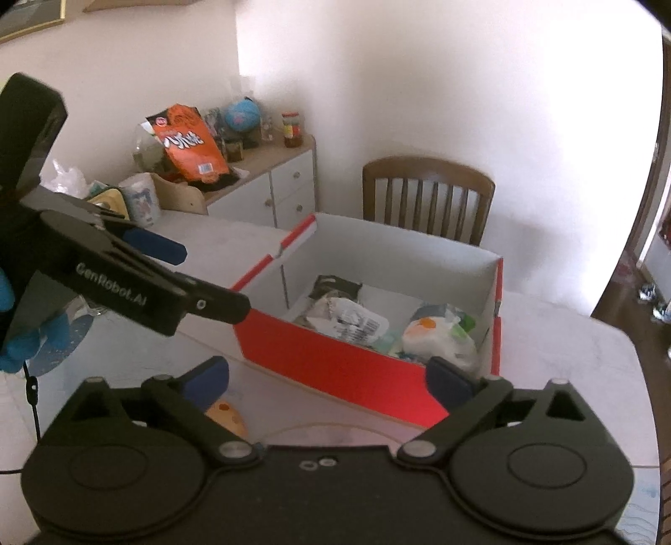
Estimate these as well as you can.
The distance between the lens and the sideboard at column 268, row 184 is 0.944 meters.
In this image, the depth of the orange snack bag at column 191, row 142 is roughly 0.652 meters.
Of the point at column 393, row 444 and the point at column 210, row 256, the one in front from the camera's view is the point at column 393, row 444.
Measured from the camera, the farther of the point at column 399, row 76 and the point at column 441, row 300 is the point at column 399, row 76.
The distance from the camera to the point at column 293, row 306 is 0.458 meters.
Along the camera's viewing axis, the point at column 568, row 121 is 0.666 meters out.
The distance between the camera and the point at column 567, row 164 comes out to 0.751 meters.
